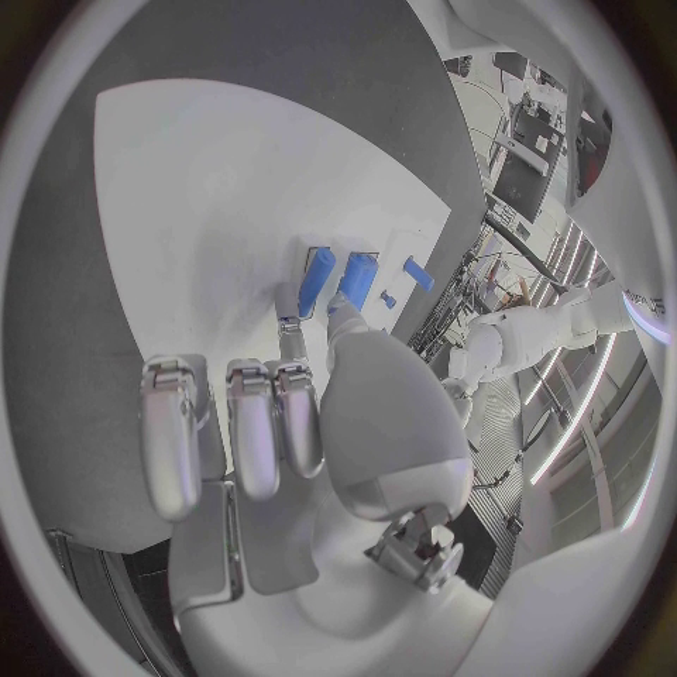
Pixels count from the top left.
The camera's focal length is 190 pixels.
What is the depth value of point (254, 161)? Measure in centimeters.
7.6
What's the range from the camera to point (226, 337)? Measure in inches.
5.0
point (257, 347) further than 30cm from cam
No
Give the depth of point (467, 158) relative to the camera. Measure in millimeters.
201
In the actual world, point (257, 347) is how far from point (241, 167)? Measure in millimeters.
113
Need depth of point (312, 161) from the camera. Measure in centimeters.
9.5
